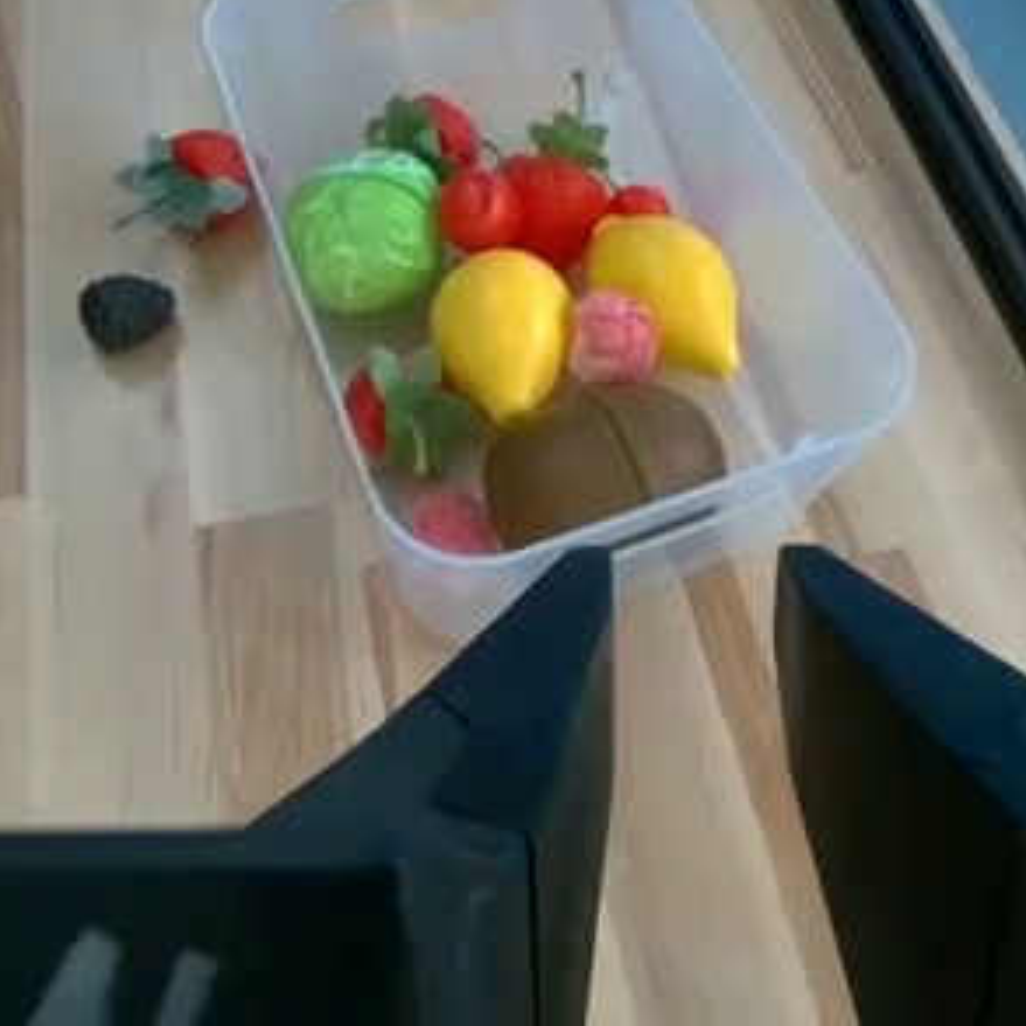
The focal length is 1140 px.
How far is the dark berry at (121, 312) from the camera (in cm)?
32.7
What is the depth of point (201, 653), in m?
0.303
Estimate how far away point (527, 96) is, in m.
0.414
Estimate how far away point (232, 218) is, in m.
0.370
